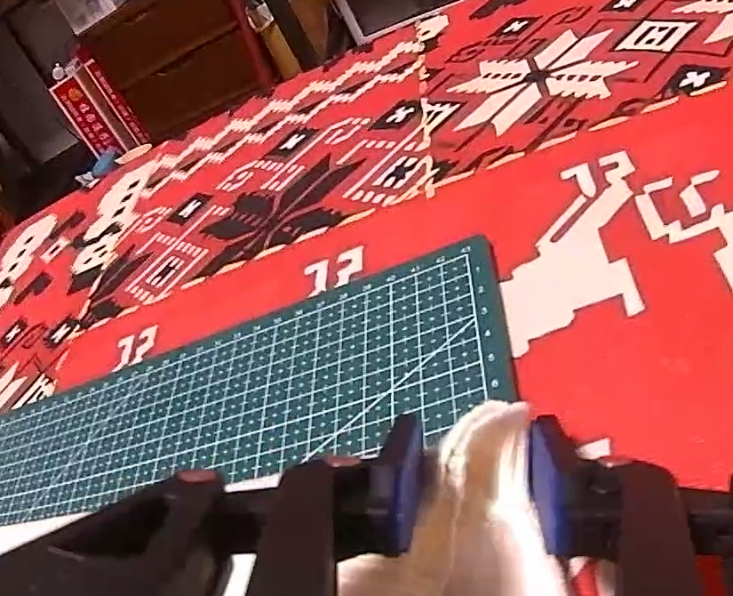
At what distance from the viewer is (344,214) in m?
0.30

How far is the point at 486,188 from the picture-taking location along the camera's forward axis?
25.9cm

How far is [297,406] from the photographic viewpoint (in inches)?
8.78

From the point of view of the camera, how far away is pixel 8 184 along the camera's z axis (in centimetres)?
200.0

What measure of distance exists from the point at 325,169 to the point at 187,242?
0.09 metres

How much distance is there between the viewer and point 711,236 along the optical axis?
0.19 meters

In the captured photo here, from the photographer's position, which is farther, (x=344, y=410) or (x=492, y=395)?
(x=344, y=410)

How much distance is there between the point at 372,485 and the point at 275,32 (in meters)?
1.66

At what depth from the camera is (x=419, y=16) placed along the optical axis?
5.686ft

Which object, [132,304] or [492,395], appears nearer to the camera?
[492,395]

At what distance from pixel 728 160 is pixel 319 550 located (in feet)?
0.66

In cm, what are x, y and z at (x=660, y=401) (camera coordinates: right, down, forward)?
(7.6, 2.8, 15.9)

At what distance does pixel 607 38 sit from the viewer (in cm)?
30.0

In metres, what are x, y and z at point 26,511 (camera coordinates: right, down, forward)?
(-0.156, 0.095, 0.259)

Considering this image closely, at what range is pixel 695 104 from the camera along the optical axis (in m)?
0.23

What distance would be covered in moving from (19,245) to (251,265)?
0.33 meters

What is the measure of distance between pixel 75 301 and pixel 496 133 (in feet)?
0.89

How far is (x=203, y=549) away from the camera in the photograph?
0.251 ft

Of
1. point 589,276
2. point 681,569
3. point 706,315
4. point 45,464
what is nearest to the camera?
point 681,569

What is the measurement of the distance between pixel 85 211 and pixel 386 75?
264 mm

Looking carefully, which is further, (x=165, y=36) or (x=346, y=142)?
(x=165, y=36)

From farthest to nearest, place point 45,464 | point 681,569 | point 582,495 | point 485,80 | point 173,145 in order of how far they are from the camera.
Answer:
1. point 173,145
2. point 485,80
3. point 45,464
4. point 582,495
5. point 681,569

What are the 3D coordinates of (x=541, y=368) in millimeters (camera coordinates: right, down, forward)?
(50, 21, 186)
